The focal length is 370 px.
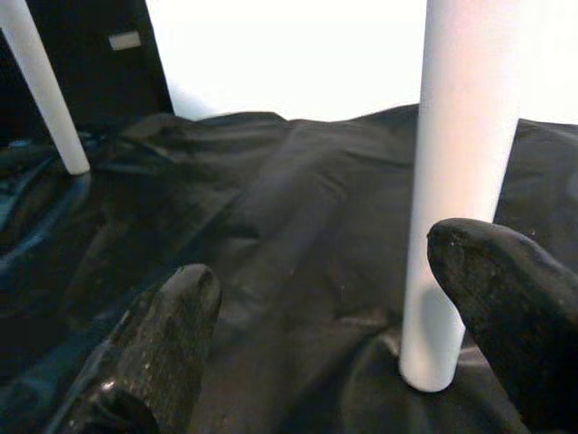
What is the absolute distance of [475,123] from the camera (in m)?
0.113

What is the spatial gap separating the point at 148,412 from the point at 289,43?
53.6cm

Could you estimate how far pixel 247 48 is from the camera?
1.802ft

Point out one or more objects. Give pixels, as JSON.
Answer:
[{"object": "tall black panel", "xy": [86, 62]}]

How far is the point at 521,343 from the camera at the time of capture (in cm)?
6.8

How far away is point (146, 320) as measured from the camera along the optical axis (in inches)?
2.70

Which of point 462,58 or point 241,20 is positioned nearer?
point 462,58

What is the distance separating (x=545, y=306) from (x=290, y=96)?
523 millimetres

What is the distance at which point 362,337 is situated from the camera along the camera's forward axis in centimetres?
18.5

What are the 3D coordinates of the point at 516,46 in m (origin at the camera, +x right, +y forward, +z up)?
(0.064, 0.102, 0.047)

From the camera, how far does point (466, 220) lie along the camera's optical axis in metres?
0.093

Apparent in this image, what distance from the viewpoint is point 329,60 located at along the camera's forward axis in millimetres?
508

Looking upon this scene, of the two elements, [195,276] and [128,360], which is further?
[195,276]

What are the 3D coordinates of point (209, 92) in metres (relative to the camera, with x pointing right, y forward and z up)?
(-0.133, 0.602, 0.198)

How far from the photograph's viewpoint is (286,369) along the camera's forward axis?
0.555 ft

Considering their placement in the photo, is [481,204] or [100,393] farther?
[481,204]
